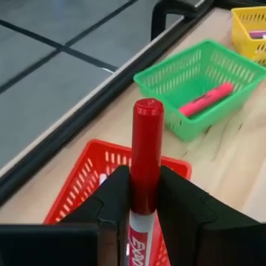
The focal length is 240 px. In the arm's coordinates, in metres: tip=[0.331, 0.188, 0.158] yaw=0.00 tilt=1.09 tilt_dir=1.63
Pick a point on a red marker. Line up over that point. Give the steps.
Red marker: pixel (146, 156)
Where the gripper would land: (144, 176)
Error right in the picture ≈ 0.002 m
Error up in the picture ≈ -0.008 m, after correcting for the viewing angle (in raw pixels, the point is above the landing spot)
Picture right, in the arm's axes = (cos(yaw), sin(yaw)) = (cos(0.00), sin(0.00)) = (1.000, 0.000)
Picture up, in the arm's axes = (-sin(yaw), cos(yaw)) = (0.000, 1.000)
Move = error right × picture right + error up × picture up = 0.002 × (1.000, 0.000) + (-0.008) × (0.000, 1.000) = (0.002, -0.008) m
Target = tip + move = (0.331, 0.188) + (0.002, -0.008) = (0.333, 0.180) m
Length of the move = √(0.002² + (-0.008)²) = 0.008 m
Already lined up (within 0.02 m)? 0.008 < 0.02, so yes
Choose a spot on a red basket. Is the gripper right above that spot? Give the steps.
Red basket: pixel (78, 193)
Where the gripper would land: (144, 176)
Error right in the picture ≈ -0.072 m
Error up in the picture ≈ 0.063 m, after correcting for the viewing angle (in raw pixels, the point is below the landing spot)
Picture right, in the arm's axes = (cos(yaw), sin(yaw)) = (cos(0.00), sin(0.00)) = (1.000, 0.000)
Picture up, in the arm's axes = (-sin(yaw), cos(yaw)) = (0.000, 1.000)
Move = error right × picture right + error up × picture up = -0.072 × (1.000, 0.000) + 0.063 × (0.000, 1.000) = (-0.072, 0.063) m
Target = tip + move = (0.331, 0.188) + (-0.072, 0.063) = (0.259, 0.251) m
Length of the move = √((-0.072)² + 0.063²) = 0.096 m
Lined up (within 0.02 m)? 0.096 ≥ 0.02, so no
